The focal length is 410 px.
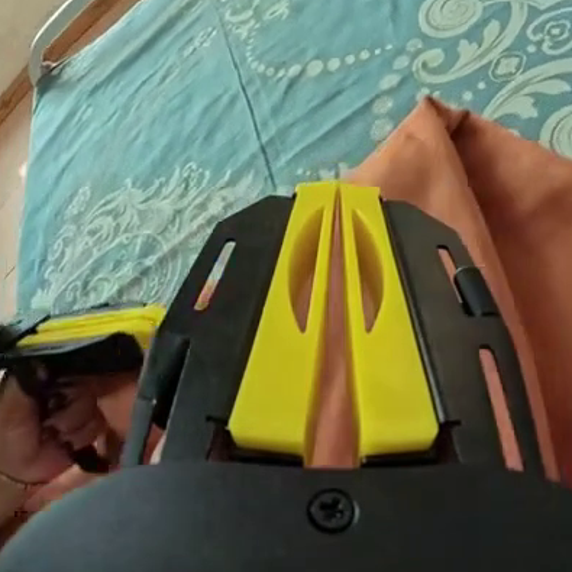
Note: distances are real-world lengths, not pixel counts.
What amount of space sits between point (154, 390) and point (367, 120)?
34.3 cm

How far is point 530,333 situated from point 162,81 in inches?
23.26

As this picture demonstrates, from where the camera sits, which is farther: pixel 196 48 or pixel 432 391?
pixel 196 48

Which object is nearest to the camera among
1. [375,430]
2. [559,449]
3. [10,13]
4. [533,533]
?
[533,533]

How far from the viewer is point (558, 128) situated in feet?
0.83

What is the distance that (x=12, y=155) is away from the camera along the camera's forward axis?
2.84 metres

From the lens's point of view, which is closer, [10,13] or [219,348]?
[219,348]

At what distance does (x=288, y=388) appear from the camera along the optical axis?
7.3 cm

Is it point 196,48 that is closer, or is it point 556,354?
point 556,354

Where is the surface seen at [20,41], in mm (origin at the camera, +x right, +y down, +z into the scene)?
(-2336, -1901, 2640)

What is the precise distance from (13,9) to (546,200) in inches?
151.26

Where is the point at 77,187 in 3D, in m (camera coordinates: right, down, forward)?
(-0.340, -0.144, 0.601)

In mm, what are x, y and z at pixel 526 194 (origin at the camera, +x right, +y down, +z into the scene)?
(165, -58, 243)

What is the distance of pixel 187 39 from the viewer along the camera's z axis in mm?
564

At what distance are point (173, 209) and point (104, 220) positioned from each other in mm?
136

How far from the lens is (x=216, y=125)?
465 millimetres

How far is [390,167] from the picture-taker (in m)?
0.28

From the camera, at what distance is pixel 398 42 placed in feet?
1.16

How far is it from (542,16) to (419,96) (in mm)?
149

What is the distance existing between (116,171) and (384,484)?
1.946 ft

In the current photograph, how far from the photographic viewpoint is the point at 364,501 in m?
0.05

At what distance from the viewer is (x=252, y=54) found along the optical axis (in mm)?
468

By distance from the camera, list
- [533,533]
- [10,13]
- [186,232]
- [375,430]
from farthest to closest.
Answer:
[10,13]
[186,232]
[375,430]
[533,533]
